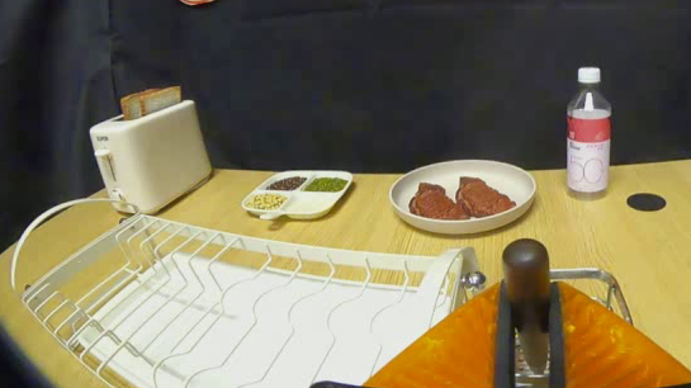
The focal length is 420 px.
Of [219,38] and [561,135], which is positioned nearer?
[561,135]

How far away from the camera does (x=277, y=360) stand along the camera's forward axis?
1.006 feet

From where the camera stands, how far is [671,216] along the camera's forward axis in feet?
1.187

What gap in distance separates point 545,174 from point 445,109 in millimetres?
202

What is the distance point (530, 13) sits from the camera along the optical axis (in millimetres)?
520

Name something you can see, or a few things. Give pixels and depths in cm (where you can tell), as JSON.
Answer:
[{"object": "dish rack", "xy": [236, 316], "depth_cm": 36.6}, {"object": "wire basket", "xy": [591, 278]}, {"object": "spoon", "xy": [524, 278], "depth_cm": 11.9}]

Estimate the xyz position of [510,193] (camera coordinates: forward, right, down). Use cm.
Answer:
(50.9, 21.1, 0.2)

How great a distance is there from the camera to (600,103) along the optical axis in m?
0.416

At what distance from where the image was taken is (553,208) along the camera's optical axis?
456 millimetres

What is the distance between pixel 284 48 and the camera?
719 mm

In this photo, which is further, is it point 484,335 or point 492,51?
point 492,51

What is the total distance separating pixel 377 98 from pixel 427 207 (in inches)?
10.92

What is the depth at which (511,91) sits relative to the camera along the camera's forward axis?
58.8 cm

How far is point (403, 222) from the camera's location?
503 mm

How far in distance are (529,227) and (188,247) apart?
417 millimetres

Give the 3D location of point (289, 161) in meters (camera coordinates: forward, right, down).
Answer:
(0.819, -0.112, -0.067)

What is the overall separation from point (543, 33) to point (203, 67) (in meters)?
0.679

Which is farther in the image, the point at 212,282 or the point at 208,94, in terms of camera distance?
the point at 208,94
